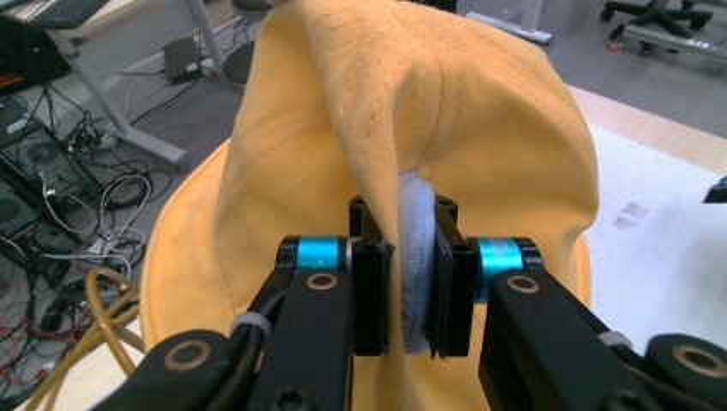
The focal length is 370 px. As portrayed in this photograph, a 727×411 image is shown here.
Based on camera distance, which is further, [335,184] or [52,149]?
[52,149]

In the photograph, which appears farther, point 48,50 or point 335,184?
point 48,50

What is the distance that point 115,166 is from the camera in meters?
1.54

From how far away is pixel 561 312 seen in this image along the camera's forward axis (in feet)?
0.20

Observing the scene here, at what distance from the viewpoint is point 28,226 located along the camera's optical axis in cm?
116.0

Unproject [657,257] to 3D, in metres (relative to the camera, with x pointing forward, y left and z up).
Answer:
(0.430, -0.342, -0.061)

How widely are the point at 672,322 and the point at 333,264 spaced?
0.46m

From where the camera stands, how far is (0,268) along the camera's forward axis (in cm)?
120.3

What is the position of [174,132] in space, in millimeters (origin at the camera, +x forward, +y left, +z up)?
(1675, 857, 331)

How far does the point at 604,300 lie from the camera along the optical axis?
40.3 cm

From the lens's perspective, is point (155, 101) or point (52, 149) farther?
point (155, 101)

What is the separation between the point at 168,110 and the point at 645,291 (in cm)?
194.5

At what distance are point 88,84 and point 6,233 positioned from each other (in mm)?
620

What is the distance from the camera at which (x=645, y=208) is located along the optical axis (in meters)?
0.47

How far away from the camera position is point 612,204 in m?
0.48

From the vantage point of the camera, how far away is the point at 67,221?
1.33 metres

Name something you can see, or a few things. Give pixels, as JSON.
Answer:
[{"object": "hat", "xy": [412, 129]}]

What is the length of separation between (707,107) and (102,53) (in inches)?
96.48
